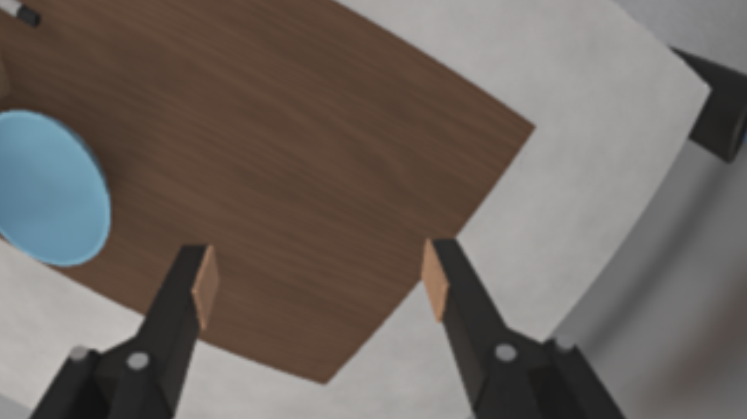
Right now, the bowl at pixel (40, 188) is 0.222 metres from the gripper tips.
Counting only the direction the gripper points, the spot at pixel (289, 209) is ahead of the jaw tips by 0.121 metres.
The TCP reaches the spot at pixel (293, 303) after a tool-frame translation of 0.016 metres to the left, 0.126 metres down and 0.123 metres forward.
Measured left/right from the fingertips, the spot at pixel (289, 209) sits 0.017 metres to the left.
